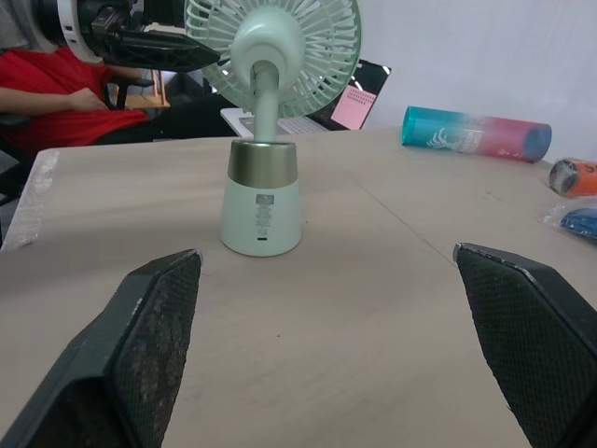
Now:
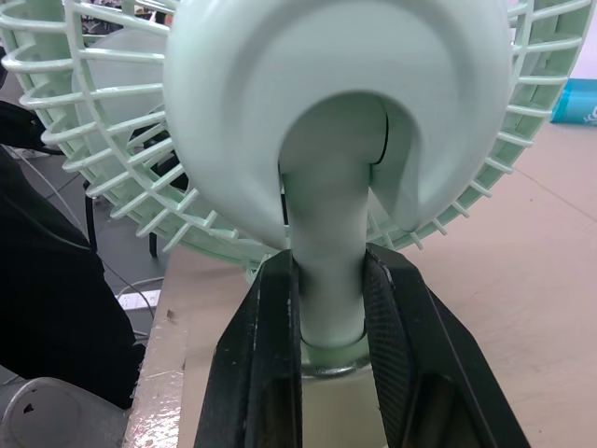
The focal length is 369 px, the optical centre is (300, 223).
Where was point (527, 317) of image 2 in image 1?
[370, 355]
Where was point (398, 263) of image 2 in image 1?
on the gripper
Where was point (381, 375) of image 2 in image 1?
on the gripper
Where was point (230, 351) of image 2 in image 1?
on the gripper
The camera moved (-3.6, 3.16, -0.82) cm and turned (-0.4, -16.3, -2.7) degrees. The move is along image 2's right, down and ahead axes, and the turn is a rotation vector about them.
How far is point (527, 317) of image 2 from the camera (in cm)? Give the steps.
In image 1: (370, 355)
Lens distortion: small
Without the rotation = (370, 355) rotated by (0.4, 16.3, 2.7) degrees = (481, 371)
Shift in y = 371 − 317 = 54 px
Pixels from centre = 371 − 223 = 148 px
Depth = (focal length × move down − pixels from centre × move ahead) ÷ shift = (369 × 3.16 − 148 × (-0.82)) ÷ 54 = (1166.04 − (-121.36)) ÷ 54 = 1287.4 ÷ 54 = 23.8 cm
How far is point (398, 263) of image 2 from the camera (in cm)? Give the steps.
In image 1: it moves with the camera, so can't triangulate
Estimated depth ≈ 7.8 cm
